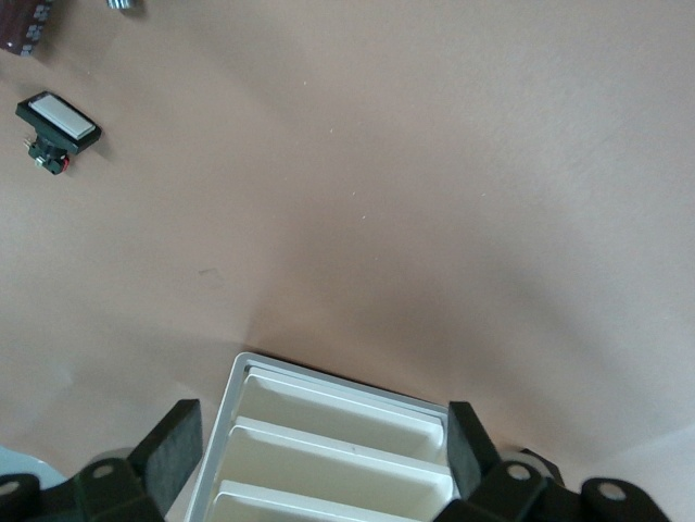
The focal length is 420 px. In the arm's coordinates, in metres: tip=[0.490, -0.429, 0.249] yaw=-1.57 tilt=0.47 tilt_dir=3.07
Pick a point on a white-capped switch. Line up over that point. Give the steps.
White-capped switch: at (55, 123)
Going straight down, the gripper lands at: (347, 185)
Offset right in the picture ≈ -0.231 m
Offset up in the picture ≈ 0.064 m
Picture right, in the arm's axes = (cos(yaw), sin(yaw)) = (cos(-1.57), sin(-1.57)) = (0.001, -1.000)
Picture up, in the arm's axes = (-sin(yaw), cos(yaw)) = (1.000, 0.001)
Move = offset right * picture right + offset up * picture up = -0.231 * (0.001, -1.000) + 0.064 * (1.000, 0.001) = (0.064, 0.231) m
New position = tip + move = (0.490, -0.429) + (0.064, 0.231) = (0.554, -0.198) m
Length of the move = sqrt(0.064^2 + 0.231^2) = 0.240 m
Lined up before the move (within 0.02 m)? 0.240 >= 0.02, so no
